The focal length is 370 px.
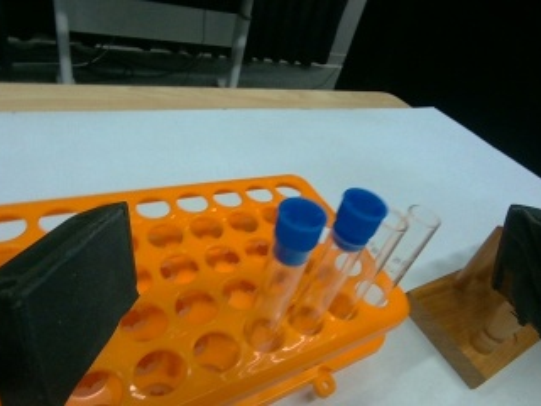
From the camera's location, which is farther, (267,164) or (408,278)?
(267,164)

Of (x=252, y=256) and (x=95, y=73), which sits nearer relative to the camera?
(x=252, y=256)

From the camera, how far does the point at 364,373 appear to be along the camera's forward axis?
0.211m

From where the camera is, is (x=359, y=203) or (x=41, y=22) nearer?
(x=359, y=203)

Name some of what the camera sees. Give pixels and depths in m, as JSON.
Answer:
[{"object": "orange rack", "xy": [200, 296], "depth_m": 0.168}]

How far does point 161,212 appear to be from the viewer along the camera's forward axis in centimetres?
24.6

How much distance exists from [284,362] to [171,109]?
35.0 cm

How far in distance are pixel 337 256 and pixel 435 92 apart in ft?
4.079

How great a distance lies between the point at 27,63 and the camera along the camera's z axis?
1.672 m

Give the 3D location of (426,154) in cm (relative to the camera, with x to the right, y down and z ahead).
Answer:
(20.4, -6.3, 47.3)

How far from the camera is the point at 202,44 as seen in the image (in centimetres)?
217.3

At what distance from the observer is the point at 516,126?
0.974 metres

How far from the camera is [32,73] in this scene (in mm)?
1617

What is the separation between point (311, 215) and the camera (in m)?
0.121

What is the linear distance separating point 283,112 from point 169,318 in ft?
1.143

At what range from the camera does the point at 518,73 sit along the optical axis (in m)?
0.954

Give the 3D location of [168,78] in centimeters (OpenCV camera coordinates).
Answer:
(-52.1, -63.5, 188.5)

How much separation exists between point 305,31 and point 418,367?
8.375 feet
